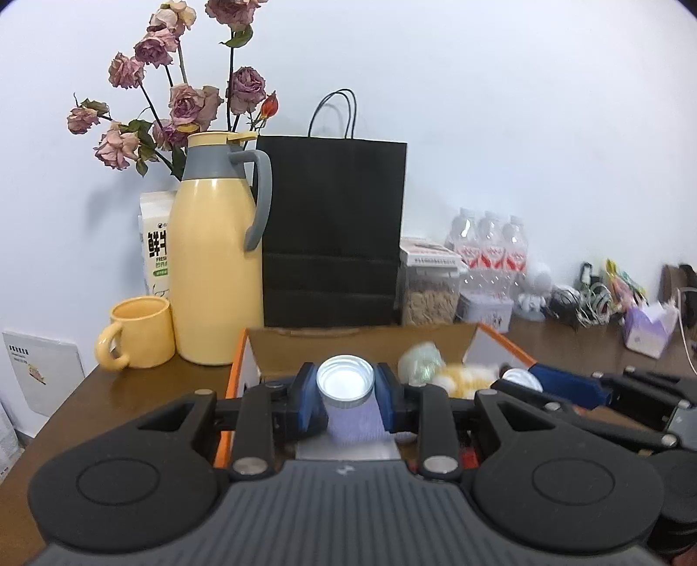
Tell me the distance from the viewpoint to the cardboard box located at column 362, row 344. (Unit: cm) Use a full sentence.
From the lens, the cardboard box located at column 362, row 344 is about 41.7 cm away.

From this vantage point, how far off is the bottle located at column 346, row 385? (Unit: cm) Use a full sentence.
In camera coordinates, the bottle located at column 346, row 385 has a depth of 12.9 cm.

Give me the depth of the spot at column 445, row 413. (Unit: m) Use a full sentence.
The estimated depth of the spot at column 445, row 413 from the camera is 0.083 m.

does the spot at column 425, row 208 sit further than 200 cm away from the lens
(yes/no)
no

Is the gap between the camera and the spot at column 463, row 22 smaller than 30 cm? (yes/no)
no

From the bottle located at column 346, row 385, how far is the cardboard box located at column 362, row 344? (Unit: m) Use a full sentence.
The distance separating the bottle located at column 346, row 385 and the cardboard box located at column 362, row 344 is roughly 0.291 m.

